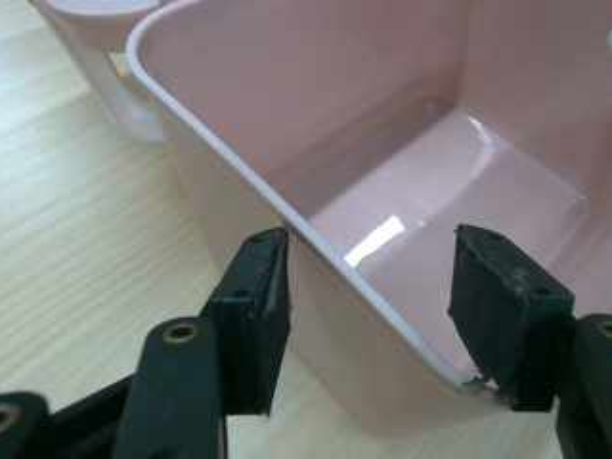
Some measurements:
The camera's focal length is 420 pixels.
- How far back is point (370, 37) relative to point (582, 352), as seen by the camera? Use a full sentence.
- With point (582, 352) set to zero depth, point (370, 37) sits at 15.6 centimetres.
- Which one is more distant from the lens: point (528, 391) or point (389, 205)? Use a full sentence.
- In terms of distance to the camera, between point (528, 391) and point (389, 205) the larger belongs to point (389, 205).
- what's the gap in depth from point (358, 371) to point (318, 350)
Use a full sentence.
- Depth-wise, point (318, 350) exceeds point (358, 371) by 3.8 centimetres.
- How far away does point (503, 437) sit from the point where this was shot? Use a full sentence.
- Along the camera's viewing axis, point (503, 437) is 18.7 centimetres out.
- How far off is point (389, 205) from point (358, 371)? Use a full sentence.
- The distance of point (358, 371) from point (389, 205) is about 14.4 centimetres.
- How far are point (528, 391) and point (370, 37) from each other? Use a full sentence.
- As the crow flies, point (528, 391) to point (370, 37) is 19.5 centimetres.
